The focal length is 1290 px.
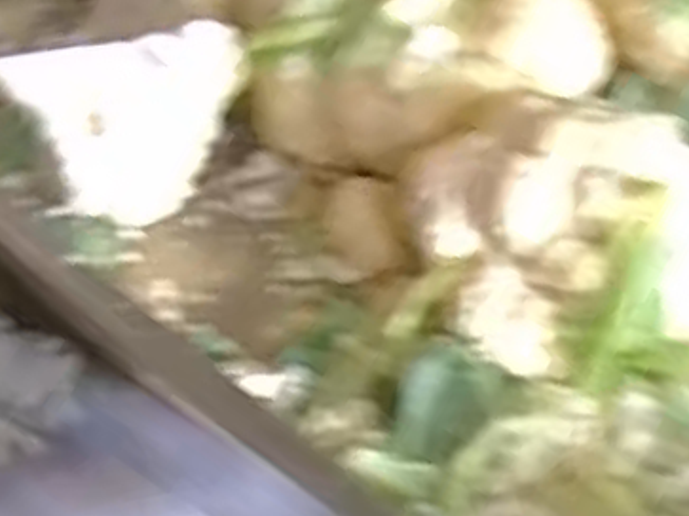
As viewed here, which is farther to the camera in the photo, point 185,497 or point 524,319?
point 524,319

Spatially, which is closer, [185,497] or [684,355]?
[185,497]

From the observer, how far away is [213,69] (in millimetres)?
659

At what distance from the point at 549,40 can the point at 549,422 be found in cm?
20.2

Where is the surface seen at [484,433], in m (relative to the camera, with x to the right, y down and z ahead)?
(0.056, 0.070, 0.524)

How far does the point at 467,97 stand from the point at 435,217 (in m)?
0.076

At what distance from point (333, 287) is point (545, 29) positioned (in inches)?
6.48

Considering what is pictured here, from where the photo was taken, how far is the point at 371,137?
0.627 metres

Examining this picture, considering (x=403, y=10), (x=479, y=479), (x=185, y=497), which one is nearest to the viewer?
(x=185, y=497)

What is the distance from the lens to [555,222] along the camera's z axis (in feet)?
1.764

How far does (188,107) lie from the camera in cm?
65.1

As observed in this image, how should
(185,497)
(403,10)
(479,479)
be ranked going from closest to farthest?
(185,497) → (479,479) → (403,10)

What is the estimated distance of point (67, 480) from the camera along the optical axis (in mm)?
280

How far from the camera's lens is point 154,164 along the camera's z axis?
0.644m

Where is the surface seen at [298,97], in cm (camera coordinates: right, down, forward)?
(-2.3, -8.1, 65.1)

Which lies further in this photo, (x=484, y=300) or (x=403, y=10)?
(x=403, y=10)

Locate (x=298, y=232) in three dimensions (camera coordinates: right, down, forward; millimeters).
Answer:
(-23, -13, 655)

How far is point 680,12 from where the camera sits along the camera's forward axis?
2.020ft

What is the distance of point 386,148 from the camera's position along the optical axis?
0.620 metres

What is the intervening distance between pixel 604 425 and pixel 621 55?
0.200 metres

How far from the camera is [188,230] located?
0.660 m

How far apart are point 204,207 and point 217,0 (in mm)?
118

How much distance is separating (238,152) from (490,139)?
18.8 centimetres
